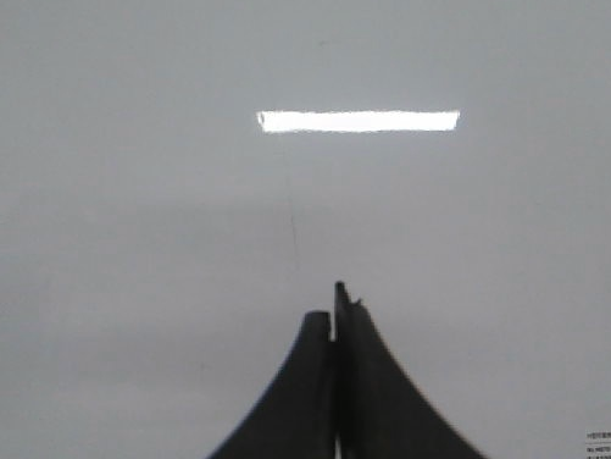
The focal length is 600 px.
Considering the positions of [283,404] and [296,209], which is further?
[296,209]

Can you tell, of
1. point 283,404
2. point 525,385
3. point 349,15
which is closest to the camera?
point 283,404

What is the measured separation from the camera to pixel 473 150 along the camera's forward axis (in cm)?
30.7

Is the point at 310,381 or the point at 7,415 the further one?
the point at 7,415

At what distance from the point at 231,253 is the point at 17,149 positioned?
120mm

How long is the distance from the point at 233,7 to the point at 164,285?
0.146 meters

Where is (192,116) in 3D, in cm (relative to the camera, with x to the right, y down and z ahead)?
(-5.8, -5.8, 30.7)

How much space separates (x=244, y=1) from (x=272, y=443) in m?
0.268

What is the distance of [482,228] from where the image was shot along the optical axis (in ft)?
1.022

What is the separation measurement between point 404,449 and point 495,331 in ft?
0.872

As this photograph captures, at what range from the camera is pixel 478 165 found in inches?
12.11

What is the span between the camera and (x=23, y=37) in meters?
0.306

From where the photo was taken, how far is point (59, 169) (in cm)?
31.2

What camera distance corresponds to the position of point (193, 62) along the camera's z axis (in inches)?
11.97

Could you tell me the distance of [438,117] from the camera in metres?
0.305

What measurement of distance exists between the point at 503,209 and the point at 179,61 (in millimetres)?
183

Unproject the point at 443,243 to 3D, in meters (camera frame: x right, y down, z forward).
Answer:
(0.072, 0.007, 0.312)

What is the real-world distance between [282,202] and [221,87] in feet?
0.218

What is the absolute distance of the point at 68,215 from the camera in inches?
12.37

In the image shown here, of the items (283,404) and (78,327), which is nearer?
(283,404)

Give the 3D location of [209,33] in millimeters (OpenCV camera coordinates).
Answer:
(-49, -99, 302)

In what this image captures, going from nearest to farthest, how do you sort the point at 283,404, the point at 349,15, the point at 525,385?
the point at 283,404 < the point at 349,15 < the point at 525,385

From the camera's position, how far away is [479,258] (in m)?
0.314
